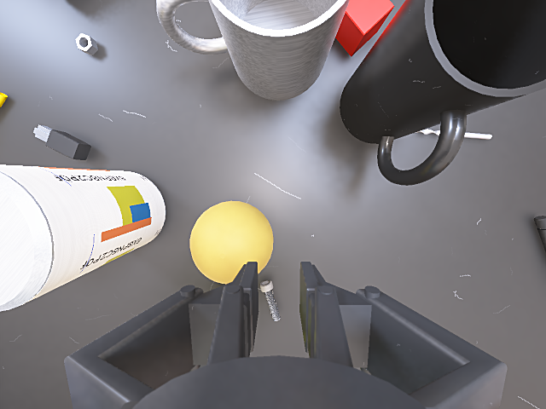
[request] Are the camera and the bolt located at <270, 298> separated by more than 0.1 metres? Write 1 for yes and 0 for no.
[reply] 1
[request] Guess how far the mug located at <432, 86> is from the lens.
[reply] about 0.092 metres
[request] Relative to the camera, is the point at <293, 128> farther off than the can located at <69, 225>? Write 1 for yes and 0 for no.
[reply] 1
